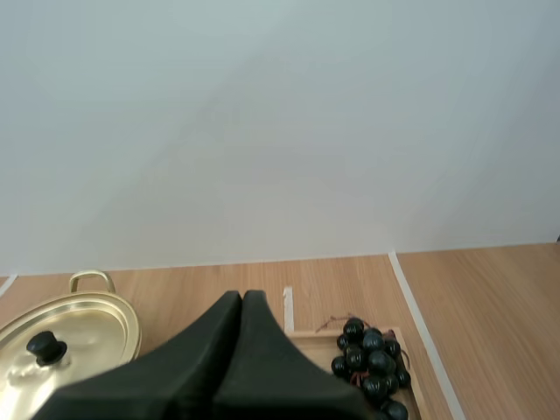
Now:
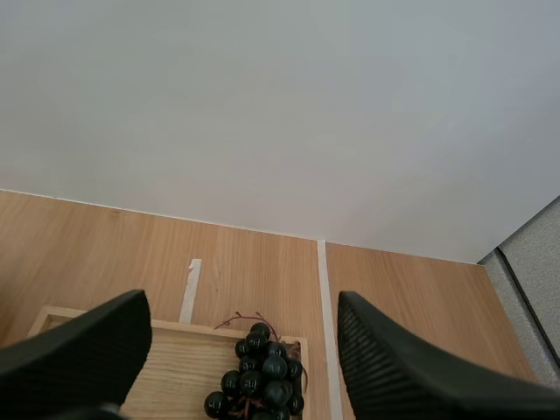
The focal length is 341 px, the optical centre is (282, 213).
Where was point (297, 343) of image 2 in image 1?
[391, 331]
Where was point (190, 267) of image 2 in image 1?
[283, 294]
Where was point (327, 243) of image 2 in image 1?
[398, 254]
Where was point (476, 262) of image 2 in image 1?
[556, 240]
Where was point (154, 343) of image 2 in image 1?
hidden
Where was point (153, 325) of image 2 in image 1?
hidden
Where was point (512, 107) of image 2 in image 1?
[509, 85]
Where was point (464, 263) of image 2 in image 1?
[543, 244]
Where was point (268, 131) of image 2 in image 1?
[318, 165]
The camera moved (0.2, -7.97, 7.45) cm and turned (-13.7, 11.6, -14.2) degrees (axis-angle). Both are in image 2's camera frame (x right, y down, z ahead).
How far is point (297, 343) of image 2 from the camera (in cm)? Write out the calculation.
In image 1: (391, 331)
Lens distortion: small
Corrected for the turn = (391, 331) rotated by (13.7, -11.6, 14.2) degrees = (296, 256)
Shift in y = 256 - 343 = -87 px
Pixels from centre = 256 - 213 = 43 px
Depth = (focal length * move down - pixels from centre * move ahead) / shift = (341 * (-7.97) - 43 * 7.45) / (-87) = (-2717.77 - 320.35) / (-87) = -3038.12 / (-87) = 34.9 cm
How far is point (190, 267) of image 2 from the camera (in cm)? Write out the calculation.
In image 1: (283, 294)
Lens distortion: small
Corrected for the turn = (283, 294) rotated by (13.7, -11.6, 14.2) degrees = (204, 202)
Shift in y = 202 - 267 = -65 px
Pixels from centre = 202 - 213 = -11 px
Depth = (focal length * move down - pixels from centre * move ahead) / shift = (341 * (-7.97) - (-11) * 7.45) / (-65) = (-2717.77 - (-81.95)) / (-65) = -2635.82 / (-65) = 40.6 cm
